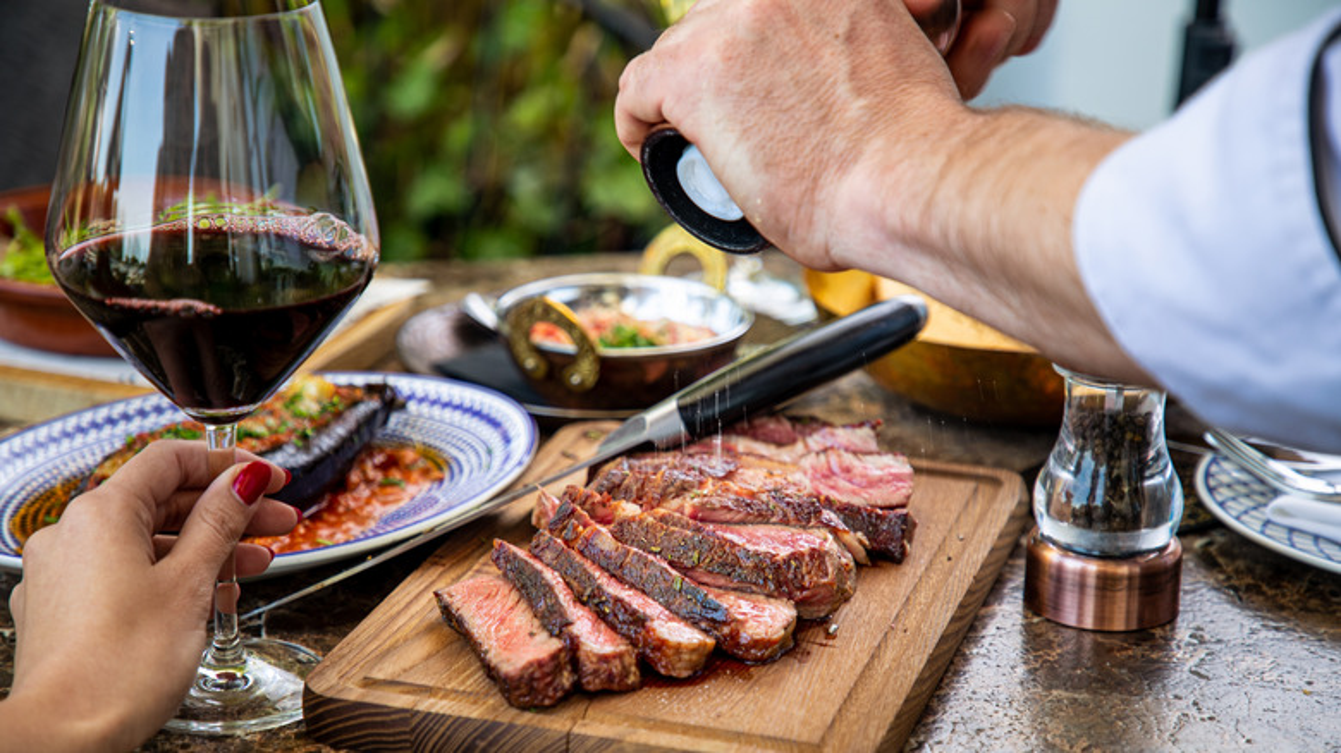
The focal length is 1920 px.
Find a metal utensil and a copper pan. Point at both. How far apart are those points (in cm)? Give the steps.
Metal utensil: at (710, 404), depth ≈ 81.9 cm
Copper pan: at (953, 360), depth ≈ 89.2 cm
Gap in the image plane ≈ 11.6 cm
Depth gap = 89.2 - 81.9 = 7.3 cm
Distance = √(gap in the image plane² + depth gap²) = √(11.6² + 7.3²) = 13.7 cm
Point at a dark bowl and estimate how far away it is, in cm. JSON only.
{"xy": [626, 363], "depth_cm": 91.5}
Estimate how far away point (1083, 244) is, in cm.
55.8
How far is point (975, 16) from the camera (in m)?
0.740
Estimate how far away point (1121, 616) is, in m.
0.734
